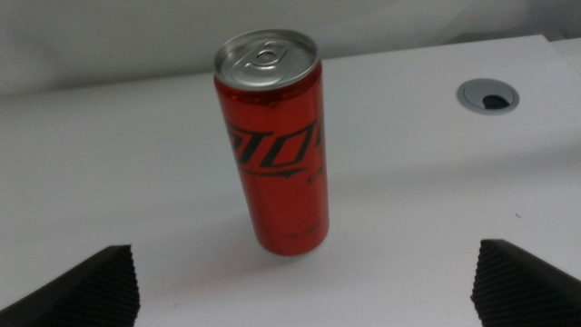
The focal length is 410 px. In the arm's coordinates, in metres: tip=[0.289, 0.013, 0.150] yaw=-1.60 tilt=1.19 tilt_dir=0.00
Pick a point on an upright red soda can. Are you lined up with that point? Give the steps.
Upright red soda can: at (274, 146)
Going straight down, the gripper lands: below the image
Error right in the image ≈ -0.014 m
Error up in the image ≈ 0.080 m
Image right, in the arm's axes = (cos(yaw), sin(yaw)) = (cos(-1.60), sin(-1.60)) = (-0.029, -1.000)
Image up, in the arm's axes = (-sin(yaw), cos(yaw)) = (1.000, -0.029)
Move = error right · image right + error up · image up = -0.014 · (-0.029, -1.000) + 0.080 · (1.000, -0.029) = (0.080, 0.012) m
Goal = tip + move = (0.289, 0.013) + (0.080, 0.012) = (0.369, 0.025) m
Distance to move = √(0.080² + 0.012²) = 0.081 m
Lined up (within 0.02 m)? 0.081 ≥ 0.02, so no
